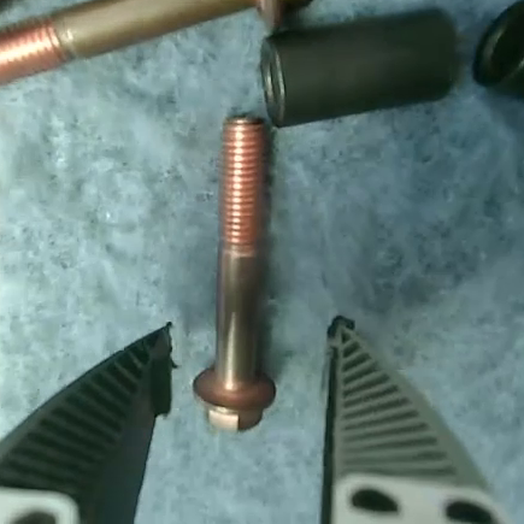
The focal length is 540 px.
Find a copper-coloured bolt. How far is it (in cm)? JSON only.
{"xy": [240, 236], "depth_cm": 12.4}
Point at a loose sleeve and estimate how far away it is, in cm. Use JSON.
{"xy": [364, 64], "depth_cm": 10.0}
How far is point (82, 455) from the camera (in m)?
0.085
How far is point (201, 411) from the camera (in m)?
0.152
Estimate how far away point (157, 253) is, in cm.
13.1
